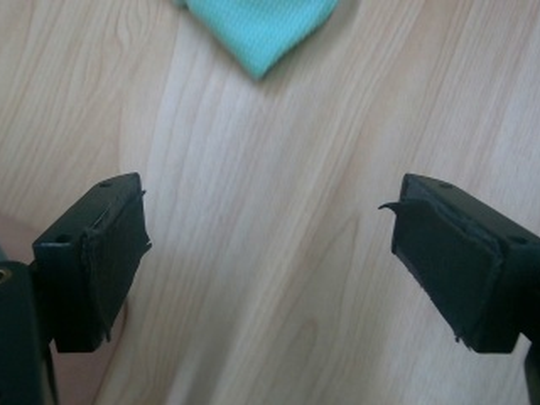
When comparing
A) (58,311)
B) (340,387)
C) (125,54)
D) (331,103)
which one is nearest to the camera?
(58,311)

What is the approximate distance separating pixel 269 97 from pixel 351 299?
10.3 cm

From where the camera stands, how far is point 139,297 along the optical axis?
0.570ft

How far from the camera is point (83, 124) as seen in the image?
198mm

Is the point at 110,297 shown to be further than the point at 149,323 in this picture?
No

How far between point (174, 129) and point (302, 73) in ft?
0.232

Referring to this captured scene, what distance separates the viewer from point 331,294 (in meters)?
0.161

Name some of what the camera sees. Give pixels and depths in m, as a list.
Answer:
- turquoise cloth (262,29): 0.167 m

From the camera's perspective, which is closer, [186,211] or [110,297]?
[110,297]

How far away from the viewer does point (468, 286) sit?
7.9cm

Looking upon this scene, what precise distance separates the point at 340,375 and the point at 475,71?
14.5 centimetres

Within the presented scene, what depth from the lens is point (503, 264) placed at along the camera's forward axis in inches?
2.81

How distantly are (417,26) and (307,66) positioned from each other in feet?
0.177

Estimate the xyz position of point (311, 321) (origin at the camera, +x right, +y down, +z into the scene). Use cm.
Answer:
(1.8, 5.1, 16.0)

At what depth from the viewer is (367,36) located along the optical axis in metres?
0.181

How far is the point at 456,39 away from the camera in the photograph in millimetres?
174

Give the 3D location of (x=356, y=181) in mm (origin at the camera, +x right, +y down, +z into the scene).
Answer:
(39, -10, 168)

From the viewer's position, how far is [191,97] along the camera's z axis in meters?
0.190
